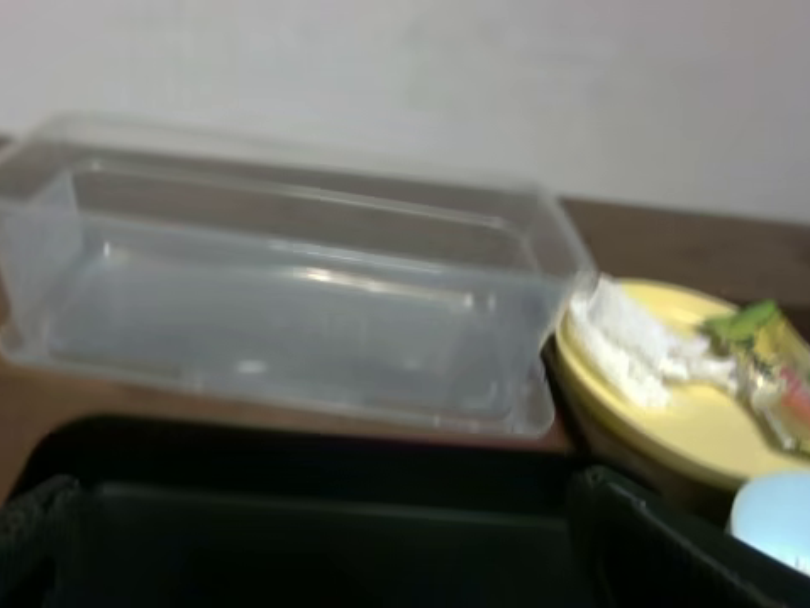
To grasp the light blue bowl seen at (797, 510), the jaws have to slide right.
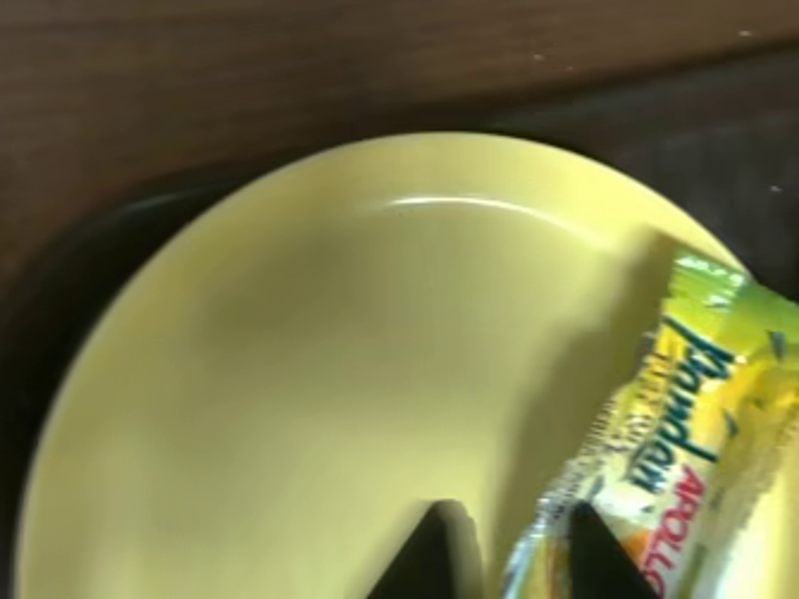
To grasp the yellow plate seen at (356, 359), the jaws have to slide left.
